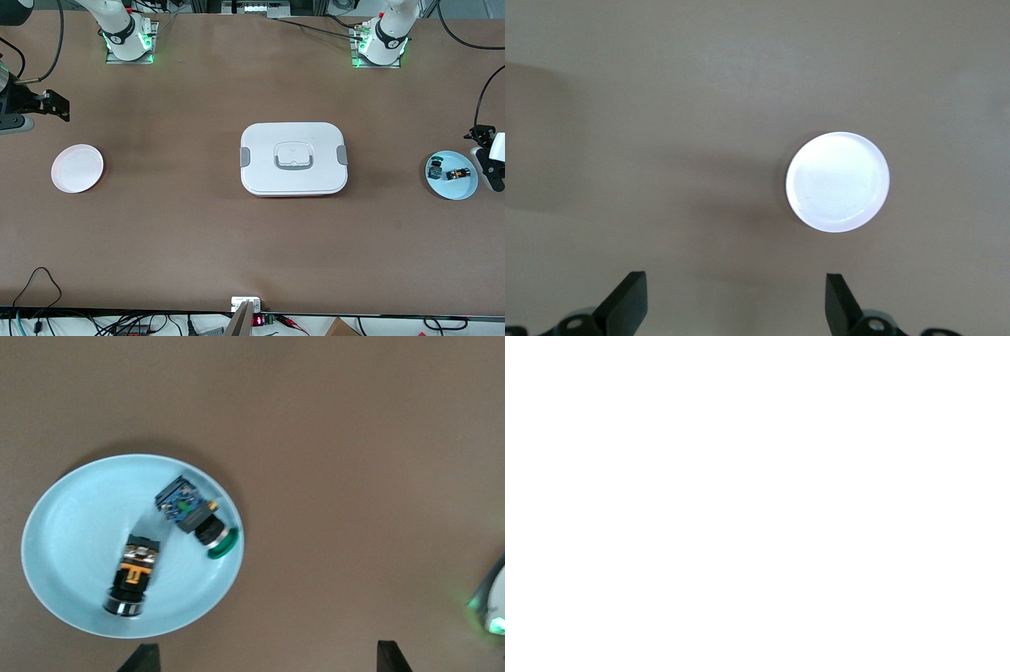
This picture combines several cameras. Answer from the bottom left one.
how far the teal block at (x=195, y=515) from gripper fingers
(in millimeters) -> approximately 188mm
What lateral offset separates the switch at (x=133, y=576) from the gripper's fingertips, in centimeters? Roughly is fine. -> 13cm to the left
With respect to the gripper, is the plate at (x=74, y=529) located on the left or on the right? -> left
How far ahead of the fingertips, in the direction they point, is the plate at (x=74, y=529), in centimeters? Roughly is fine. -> approximately 16cm
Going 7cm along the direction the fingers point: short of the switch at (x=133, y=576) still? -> yes
